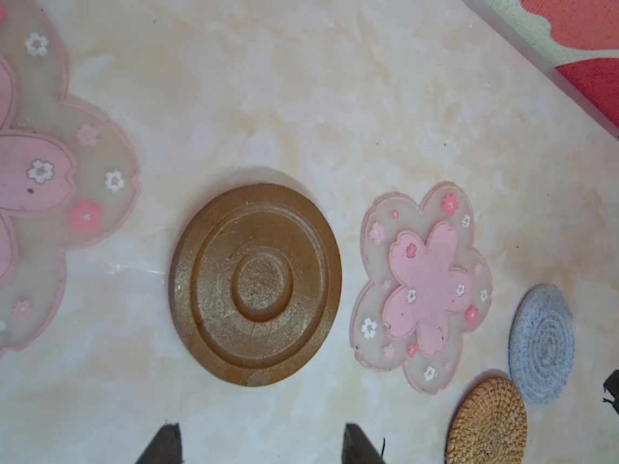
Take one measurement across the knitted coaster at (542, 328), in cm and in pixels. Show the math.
Actual size ≈ 11.0 cm
Edges: (541, 284), (541, 404)
Size in pixels = 404 − 284 = 120 px
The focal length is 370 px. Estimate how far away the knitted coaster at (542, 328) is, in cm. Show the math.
Distance = focal length × actual size / size in pixels = 370 × 11.0 / 120 = 33.9 cm
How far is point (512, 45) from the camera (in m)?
0.34
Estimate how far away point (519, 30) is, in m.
0.36
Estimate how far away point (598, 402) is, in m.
0.42
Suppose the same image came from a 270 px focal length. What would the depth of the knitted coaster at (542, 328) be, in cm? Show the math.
Distance = focal length × actual size / size in pixels = 270 × 11.0 / 120 = 24.8 cm
